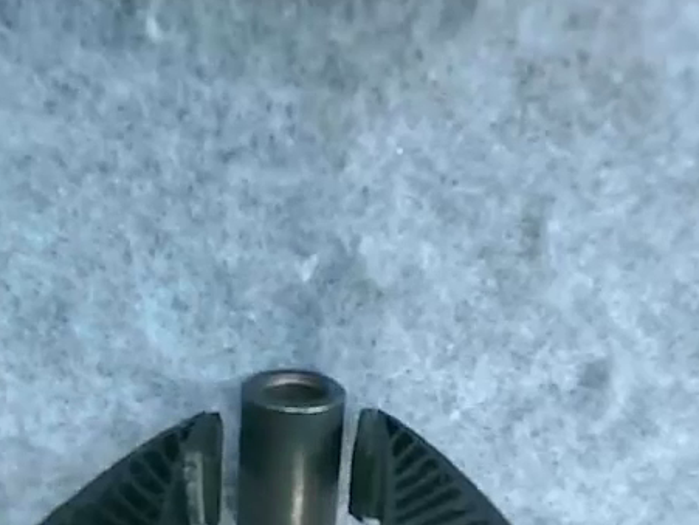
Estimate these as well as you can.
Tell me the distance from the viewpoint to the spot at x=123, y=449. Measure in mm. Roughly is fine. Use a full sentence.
As far as I can tell, the spot at x=123, y=449 is 125 mm from the camera.

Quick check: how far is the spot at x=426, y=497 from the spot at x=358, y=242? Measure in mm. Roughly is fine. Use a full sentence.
distance from the spot at x=426, y=497 to the spot at x=358, y=242 is roughly 44 mm

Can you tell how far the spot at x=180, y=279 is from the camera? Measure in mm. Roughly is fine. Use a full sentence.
The z-distance from the camera to the spot at x=180, y=279 is 119 mm.

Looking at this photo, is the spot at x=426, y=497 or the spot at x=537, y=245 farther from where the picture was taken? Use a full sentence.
Of the spot at x=426, y=497 and the spot at x=537, y=245, the camera is farther from the spot at x=537, y=245.

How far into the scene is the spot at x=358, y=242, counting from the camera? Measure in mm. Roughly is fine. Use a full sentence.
Seen from the camera, the spot at x=358, y=242 lies at a depth of 120 mm.

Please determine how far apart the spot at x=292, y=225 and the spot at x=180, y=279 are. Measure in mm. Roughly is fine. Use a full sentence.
Measured in 3D, the distance from the spot at x=292, y=225 to the spot at x=180, y=279 is 22 mm.

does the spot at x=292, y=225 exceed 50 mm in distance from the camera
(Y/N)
Y

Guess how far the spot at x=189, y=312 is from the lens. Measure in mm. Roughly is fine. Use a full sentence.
As far as I can tell, the spot at x=189, y=312 is 121 mm from the camera.

